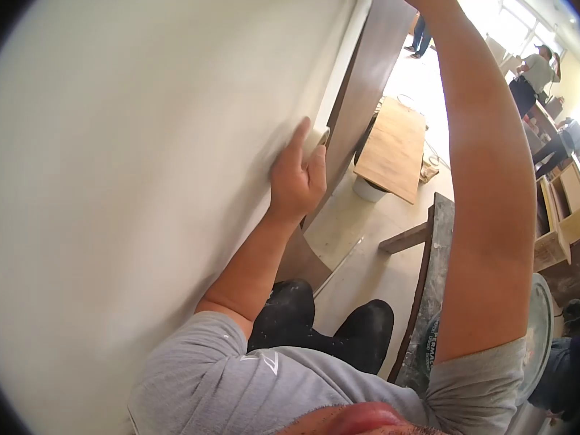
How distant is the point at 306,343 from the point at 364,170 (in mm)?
590

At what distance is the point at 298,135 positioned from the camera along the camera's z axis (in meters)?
0.285

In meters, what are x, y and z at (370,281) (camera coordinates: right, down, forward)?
(0.382, 0.305, 0.981)

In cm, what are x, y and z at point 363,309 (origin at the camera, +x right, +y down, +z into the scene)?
(23.2, 29.3, 63.3)

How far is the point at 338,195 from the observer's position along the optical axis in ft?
3.818

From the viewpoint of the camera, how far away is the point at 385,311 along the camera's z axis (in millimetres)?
622

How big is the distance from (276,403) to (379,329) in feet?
1.643

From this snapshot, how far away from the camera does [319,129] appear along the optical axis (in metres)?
0.309

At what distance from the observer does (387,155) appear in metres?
0.773

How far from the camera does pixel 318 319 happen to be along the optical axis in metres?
0.886

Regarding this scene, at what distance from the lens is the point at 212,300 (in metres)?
0.341

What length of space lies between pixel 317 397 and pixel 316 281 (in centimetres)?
78.7

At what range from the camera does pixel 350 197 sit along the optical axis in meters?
1.152

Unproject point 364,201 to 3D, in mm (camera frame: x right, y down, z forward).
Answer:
(400, -87, 1155)

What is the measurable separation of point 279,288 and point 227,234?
39.1 cm

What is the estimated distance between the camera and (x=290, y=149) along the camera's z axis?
0.293 m
